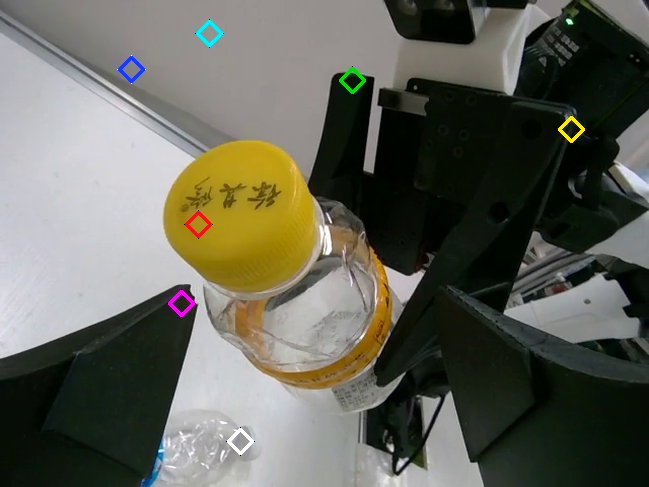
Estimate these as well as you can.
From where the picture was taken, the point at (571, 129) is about 5.9 inches away.
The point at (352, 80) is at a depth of 7.5 inches.
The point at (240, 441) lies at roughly 16.4 inches from the camera.
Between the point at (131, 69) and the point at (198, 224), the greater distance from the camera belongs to the point at (131, 69).
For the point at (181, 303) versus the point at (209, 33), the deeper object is the point at (209, 33).
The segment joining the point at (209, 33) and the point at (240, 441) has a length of 21.6 inches.
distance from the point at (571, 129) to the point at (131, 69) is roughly 25.8 inches
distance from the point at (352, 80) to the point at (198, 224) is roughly 5.3 inches
